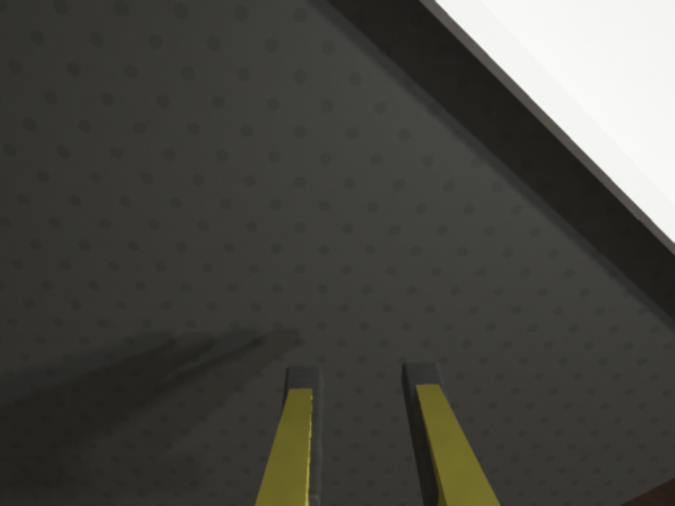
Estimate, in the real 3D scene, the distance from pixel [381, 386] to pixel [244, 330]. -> 0.062 metres
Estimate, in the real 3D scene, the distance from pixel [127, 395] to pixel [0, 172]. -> 0.099 metres
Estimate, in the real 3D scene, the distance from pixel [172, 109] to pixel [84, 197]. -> 0.044 metres
